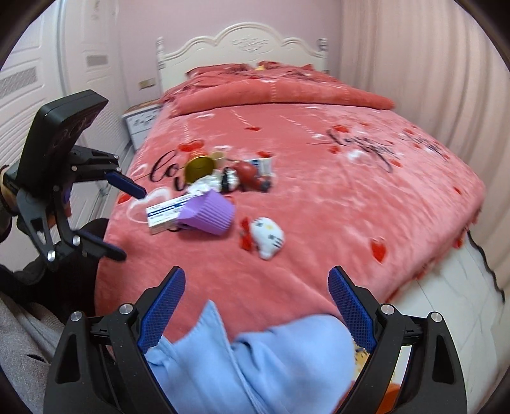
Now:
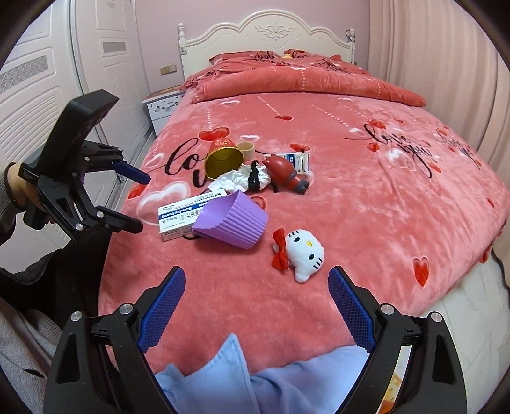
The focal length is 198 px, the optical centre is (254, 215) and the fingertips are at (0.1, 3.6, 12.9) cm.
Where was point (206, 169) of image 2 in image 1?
[185, 176]
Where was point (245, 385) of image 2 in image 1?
[225, 347]
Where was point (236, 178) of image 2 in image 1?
[210, 182]
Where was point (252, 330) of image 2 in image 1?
[227, 299]
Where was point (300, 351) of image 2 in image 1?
[270, 318]
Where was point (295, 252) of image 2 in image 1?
[258, 234]
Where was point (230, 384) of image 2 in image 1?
[212, 346]
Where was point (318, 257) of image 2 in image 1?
[277, 237]
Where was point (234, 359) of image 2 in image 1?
[213, 321]
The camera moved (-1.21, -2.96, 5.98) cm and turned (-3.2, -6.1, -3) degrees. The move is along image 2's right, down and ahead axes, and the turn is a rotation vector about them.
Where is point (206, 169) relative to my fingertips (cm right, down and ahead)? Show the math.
Match in image 1: (185, 176)
Lens distortion: small
Without the rotation = (185, 176) rotated by (3.2, 6.1, 3) degrees = (210, 163)
Parallax in y = 163 - 169 = -6 px, too small to triangulate
Depth by eye ~ 33.7 cm
Right of the camera ~ -8.5 cm
Down from the camera ~ -8.3 cm
Offset = (right, down, depth) - fingertips = (-8.5, -8.3, 33.7) - (0.1, 3.6, 12.9) = (-8.6, -11.9, 20.8) cm
Is that point where the fingertips would close? no
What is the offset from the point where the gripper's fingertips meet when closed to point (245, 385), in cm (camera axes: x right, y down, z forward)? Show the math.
Match in image 1: (225, 347)
Lens distortion: too large to triangulate
Depth by eye ~ 12.7 cm
Right of the camera ~ -0.8 cm
Down from the camera ~ 15.1 cm
Offset = (right, down, depth) - fingertips = (-0.8, 15.1, 12.7) - (0.1, 3.6, 12.9) = (-0.9, 11.5, -0.2) cm
Is that point where the fingertips would close? no
